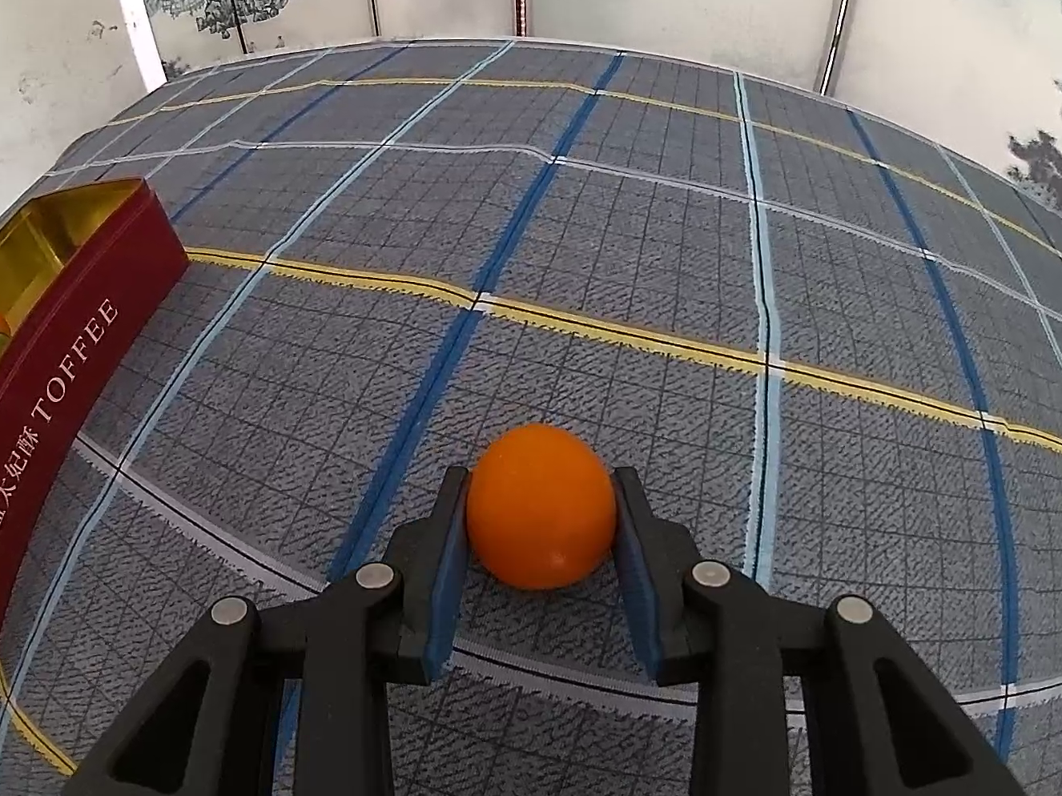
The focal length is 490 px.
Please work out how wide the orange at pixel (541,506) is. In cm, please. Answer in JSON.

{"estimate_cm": 3}

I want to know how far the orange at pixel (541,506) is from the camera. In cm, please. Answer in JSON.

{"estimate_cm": 10}

